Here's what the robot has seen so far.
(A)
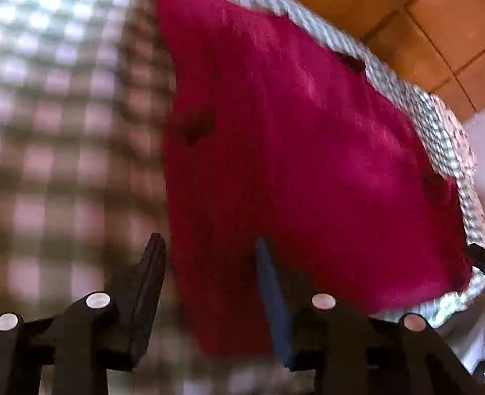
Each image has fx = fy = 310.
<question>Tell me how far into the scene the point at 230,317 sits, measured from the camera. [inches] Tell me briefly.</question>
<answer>About 5.9 inches from the camera.</answer>
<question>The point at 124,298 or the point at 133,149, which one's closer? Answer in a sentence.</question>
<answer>The nearer one is the point at 124,298.</answer>
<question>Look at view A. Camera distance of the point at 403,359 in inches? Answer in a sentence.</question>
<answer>The camera is 2.4 inches from the point at 403,359.</answer>
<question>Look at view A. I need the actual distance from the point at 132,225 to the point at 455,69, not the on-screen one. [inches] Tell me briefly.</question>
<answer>About 41.2 inches apart.</answer>
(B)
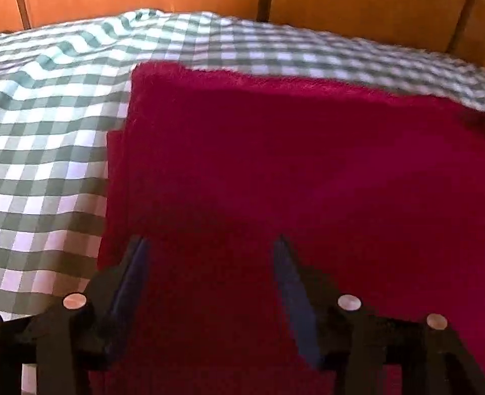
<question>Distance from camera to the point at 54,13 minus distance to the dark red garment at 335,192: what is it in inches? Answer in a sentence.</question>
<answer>The point at 54,13 sits 7.1 inches further back.</answer>
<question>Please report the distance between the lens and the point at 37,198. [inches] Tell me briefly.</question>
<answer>Roughly 7.1 inches from the viewpoint.</answer>
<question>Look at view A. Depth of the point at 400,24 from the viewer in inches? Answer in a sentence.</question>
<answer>I'd say 24.2 inches.</answer>
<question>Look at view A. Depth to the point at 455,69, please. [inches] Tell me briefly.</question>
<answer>29.9 inches from the camera.</answer>
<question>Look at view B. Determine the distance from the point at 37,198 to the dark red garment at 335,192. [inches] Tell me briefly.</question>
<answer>roughly 7.8 inches</answer>
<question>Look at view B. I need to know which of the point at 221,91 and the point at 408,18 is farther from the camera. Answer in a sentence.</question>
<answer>The farther one is the point at 408,18.</answer>
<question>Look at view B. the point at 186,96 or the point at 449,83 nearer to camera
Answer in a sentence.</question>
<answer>The point at 186,96 is closer.</answer>
